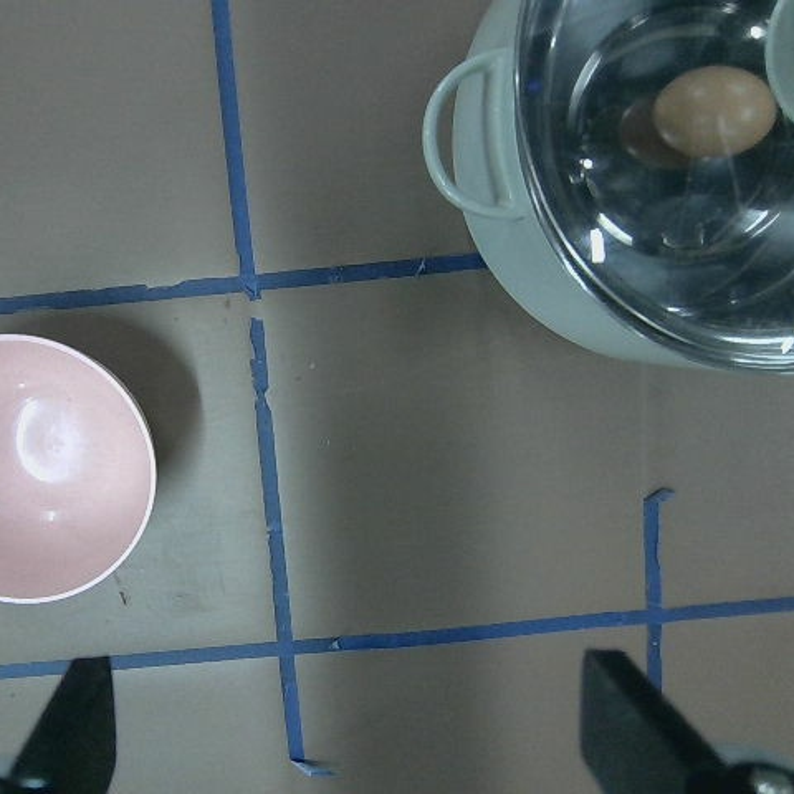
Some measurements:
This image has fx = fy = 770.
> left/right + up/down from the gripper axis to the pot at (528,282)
0.107 metres right, 0.092 metres up
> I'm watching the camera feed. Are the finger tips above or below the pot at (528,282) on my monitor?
below
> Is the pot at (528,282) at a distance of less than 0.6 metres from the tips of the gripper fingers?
yep
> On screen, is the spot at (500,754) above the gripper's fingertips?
nope
